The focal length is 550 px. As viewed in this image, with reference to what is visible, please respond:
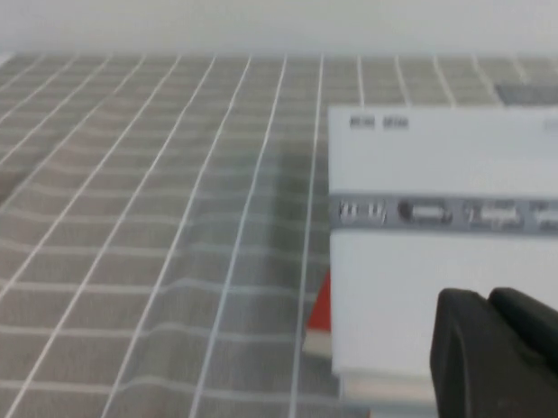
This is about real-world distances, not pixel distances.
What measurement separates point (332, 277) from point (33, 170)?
36.0 cm

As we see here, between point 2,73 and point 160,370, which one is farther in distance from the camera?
point 2,73

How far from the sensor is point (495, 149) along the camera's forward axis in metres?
0.409

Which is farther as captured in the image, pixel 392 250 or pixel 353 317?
pixel 392 250

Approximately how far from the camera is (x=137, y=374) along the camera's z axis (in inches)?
11.97

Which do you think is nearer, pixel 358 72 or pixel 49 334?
pixel 49 334

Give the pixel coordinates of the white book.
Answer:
[412, 288]

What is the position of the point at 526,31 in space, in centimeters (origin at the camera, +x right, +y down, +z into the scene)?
(36.0, -25.9, 80.7)

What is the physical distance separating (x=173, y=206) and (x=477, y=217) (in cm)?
24.3

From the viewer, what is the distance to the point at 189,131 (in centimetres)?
59.4

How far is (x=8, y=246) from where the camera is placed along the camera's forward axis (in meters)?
0.418

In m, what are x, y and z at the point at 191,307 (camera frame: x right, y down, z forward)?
(-0.055, 0.063, 0.347)

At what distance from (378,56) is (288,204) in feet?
1.515

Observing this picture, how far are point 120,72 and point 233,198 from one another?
0.418m

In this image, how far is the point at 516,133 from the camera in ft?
1.428

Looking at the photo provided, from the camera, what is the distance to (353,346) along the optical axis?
245 mm

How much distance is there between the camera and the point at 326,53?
841mm

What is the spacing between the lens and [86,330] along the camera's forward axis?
1.110 feet
